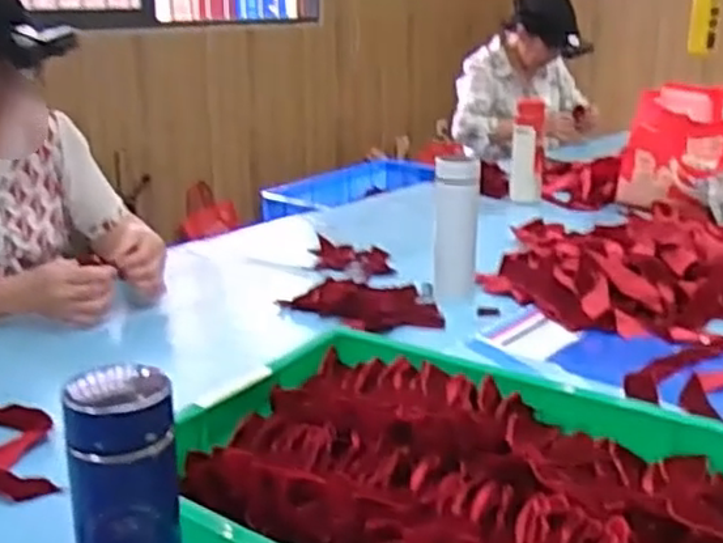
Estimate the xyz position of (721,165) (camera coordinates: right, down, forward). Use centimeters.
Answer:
(71.2, -21.1, 165.6)

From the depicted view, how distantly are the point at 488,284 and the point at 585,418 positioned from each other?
21.14 inches

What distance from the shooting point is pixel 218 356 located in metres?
1.331

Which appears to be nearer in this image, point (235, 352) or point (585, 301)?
point (585, 301)

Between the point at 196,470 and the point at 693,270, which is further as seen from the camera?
the point at 693,270

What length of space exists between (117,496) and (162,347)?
80.8 cm

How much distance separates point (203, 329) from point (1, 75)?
19.83 inches

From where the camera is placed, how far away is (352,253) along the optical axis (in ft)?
5.002

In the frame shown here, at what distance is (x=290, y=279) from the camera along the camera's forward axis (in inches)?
54.16

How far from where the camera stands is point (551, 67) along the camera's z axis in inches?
110.37

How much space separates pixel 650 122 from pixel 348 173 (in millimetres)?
1105

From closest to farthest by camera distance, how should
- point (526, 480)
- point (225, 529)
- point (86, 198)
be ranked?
1. point (225, 529)
2. point (526, 480)
3. point (86, 198)

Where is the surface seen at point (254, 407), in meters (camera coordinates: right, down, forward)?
(-0.106, 0.134, 0.830)

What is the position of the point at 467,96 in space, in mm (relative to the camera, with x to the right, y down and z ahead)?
(346, -574, 2703)

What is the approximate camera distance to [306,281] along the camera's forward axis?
1.370m

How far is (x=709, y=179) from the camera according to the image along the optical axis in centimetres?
167.8

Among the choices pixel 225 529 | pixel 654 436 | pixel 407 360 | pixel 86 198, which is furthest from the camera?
pixel 86 198

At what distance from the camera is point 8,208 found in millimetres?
1340

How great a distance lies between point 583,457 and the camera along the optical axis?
76.7 cm

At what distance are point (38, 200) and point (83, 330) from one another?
0.303 meters

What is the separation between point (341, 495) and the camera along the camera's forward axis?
673 millimetres

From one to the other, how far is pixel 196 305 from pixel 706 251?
2.761ft

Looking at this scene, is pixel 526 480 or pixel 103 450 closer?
pixel 103 450
